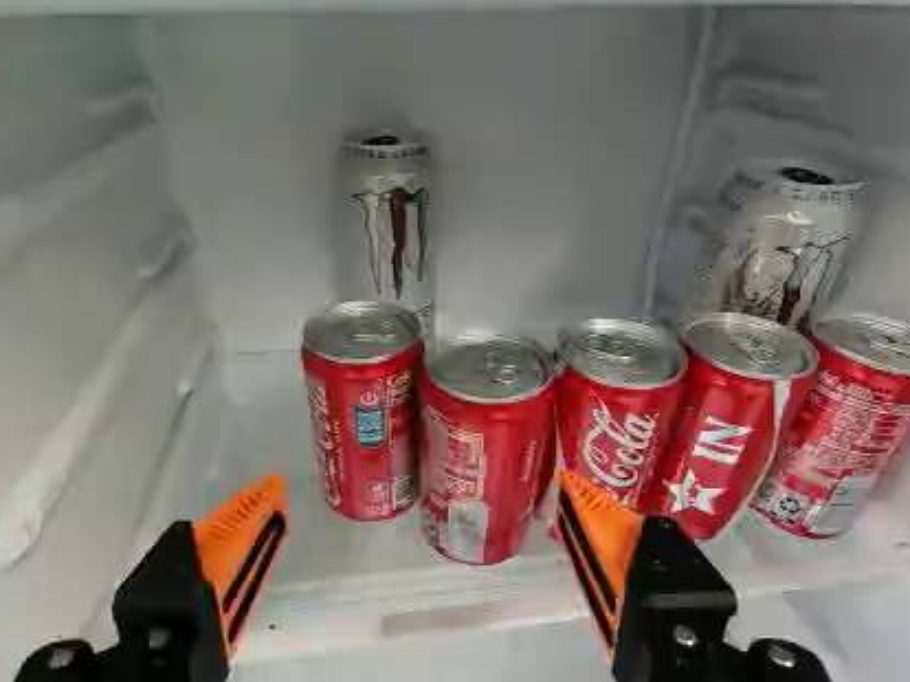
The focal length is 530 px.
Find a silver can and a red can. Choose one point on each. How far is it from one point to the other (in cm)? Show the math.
Silver can: at (383, 243), depth ≈ 33.9 cm
Red can: at (363, 342), depth ≈ 23.2 cm
Difference across the image ≈ 7.4 cm
Depth difference = 33.9 − 23.2 = 10.7 cm
Total distance = √(difference across the image² + depth difference²) = √(7.4² + 10.7²) = 13.0 cm
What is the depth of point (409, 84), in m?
0.348
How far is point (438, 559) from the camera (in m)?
0.258
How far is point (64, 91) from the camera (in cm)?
23.1
